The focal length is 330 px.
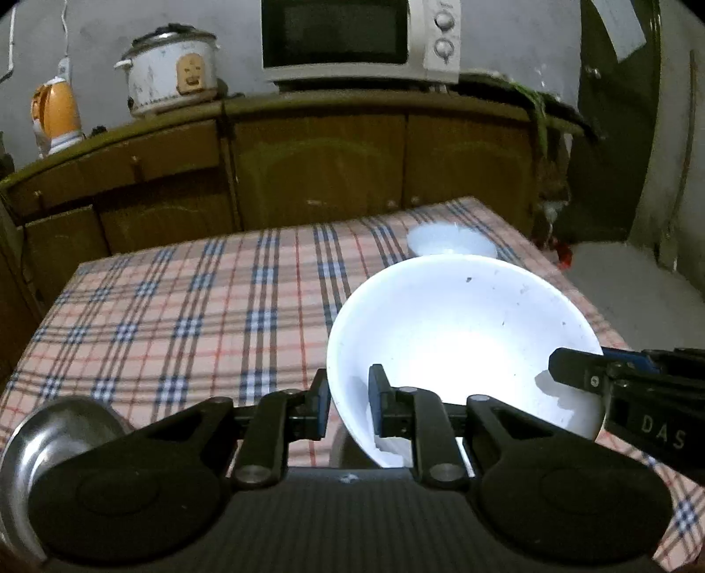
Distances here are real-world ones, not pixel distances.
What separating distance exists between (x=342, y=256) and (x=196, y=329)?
24.8 centimetres

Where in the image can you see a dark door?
(617, 110)

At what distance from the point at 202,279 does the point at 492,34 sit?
4.222 ft

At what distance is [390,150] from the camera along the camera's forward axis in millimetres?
662

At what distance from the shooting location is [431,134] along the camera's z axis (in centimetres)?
64.7

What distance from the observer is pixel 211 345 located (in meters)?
0.367

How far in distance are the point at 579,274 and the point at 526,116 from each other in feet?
3.332

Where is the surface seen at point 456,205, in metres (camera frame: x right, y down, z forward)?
(0.236, -0.216, 0.699)

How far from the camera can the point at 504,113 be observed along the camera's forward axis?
0.613m

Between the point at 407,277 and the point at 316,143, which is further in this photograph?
the point at 316,143

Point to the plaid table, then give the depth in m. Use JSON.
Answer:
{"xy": [198, 309], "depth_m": 0.418}

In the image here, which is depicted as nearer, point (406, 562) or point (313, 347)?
point (406, 562)

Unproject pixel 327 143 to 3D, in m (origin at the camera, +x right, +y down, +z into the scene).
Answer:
(-0.051, -0.331, 0.638)

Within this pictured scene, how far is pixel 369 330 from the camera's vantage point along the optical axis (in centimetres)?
18.5

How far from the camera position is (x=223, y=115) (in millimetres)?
564

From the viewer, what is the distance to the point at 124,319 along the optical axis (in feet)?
1.304

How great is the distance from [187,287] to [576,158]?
169.5 centimetres

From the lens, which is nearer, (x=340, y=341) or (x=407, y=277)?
(x=340, y=341)

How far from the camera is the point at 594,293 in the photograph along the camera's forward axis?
1193 millimetres

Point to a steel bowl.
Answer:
[49, 445]
